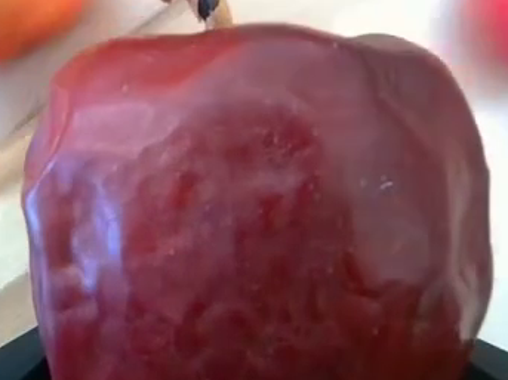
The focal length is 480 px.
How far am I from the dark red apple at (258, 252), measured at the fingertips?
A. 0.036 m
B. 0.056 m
B
